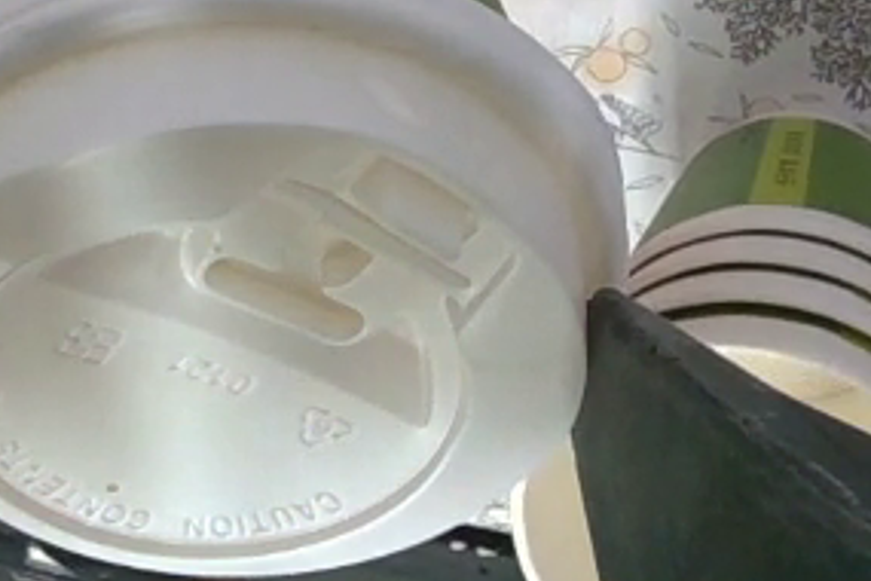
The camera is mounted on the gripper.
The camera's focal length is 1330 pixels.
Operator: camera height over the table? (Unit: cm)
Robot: about 38.3 centimetres
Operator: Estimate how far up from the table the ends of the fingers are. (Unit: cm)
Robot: about 26.3 centimetres
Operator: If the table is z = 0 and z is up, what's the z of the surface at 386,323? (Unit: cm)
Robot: about 26.7 centimetres
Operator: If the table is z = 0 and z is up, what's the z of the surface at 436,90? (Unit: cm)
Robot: about 26.3 centimetres
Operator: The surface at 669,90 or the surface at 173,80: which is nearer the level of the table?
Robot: the surface at 669,90
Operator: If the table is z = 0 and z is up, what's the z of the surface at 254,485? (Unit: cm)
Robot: about 27.0 centimetres
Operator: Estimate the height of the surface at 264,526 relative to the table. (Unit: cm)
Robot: about 26.9 centimetres
